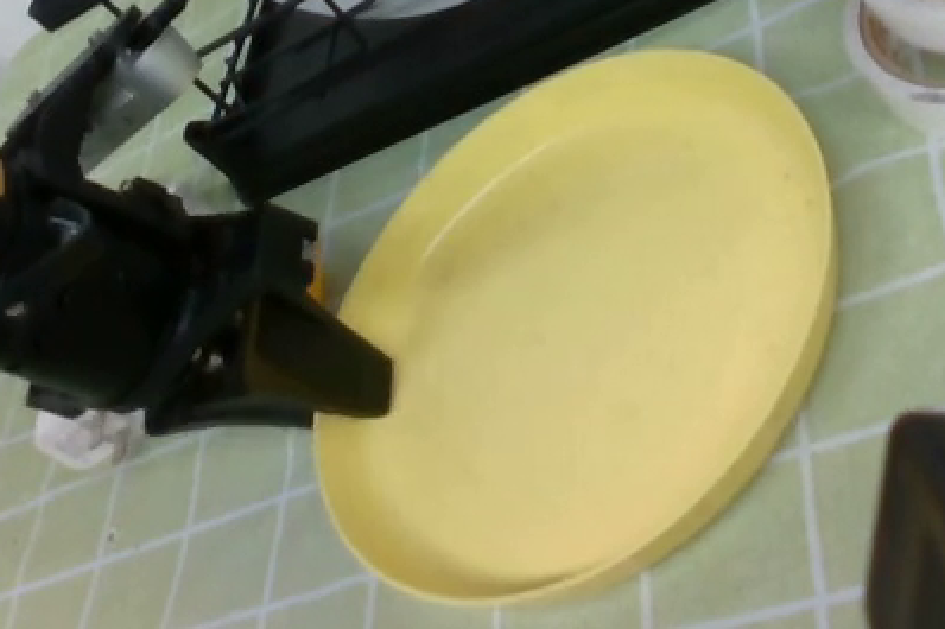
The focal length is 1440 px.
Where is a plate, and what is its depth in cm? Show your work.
Position in the image: (597, 293)
Edge pixels: (359, 556), (801, 115)
Size in the image = √((801 - 359)² + (556 - 115)²) = 624 px
Physical size ≈ 18.7 cm
Distance = focal length × physical size / size in the image = 1440 × 18.7 / 624 = 43.2 cm
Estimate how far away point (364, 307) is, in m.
0.518
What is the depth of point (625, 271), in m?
0.450
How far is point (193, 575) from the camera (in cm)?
50.5
